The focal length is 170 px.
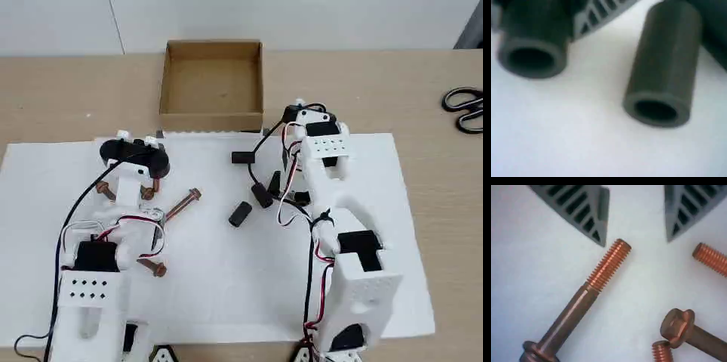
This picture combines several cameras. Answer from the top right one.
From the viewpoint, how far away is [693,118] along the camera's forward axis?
14.5cm

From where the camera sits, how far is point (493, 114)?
0.149 metres
